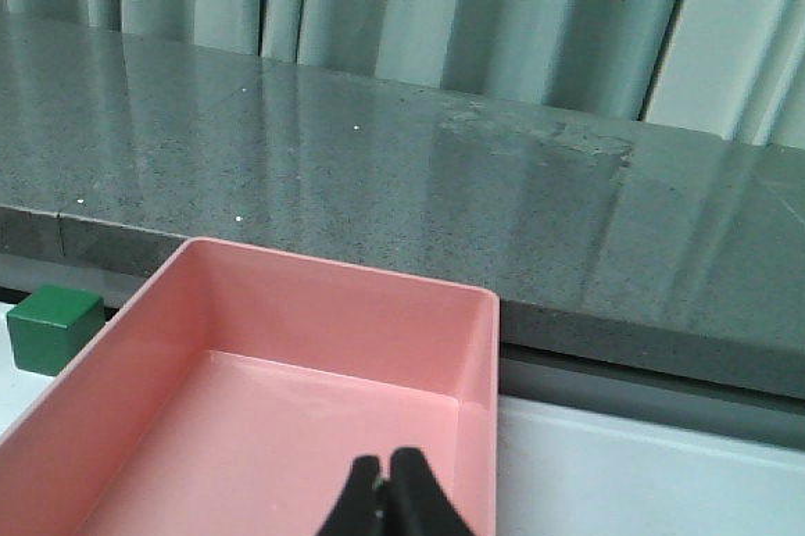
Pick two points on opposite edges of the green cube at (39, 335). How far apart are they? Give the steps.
Real size ~ 7.0 cm
Opposite edges: (15, 360), (83, 292)
Size in pixels = sqrt((83 - 15)**2 + (360 - 292)**2) = 96 px
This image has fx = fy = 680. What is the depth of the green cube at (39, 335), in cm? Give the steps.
Distance = focal length * real size / size in pixels = 680 * 7.0 / 96 = 49.6 cm
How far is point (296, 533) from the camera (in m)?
0.42
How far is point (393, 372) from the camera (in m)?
0.55
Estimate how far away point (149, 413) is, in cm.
47.7
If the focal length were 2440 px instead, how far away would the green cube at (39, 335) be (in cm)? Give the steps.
Distance = focal length * real size / size in pixels = 2440 * 7.0 / 96 = 177.9 cm
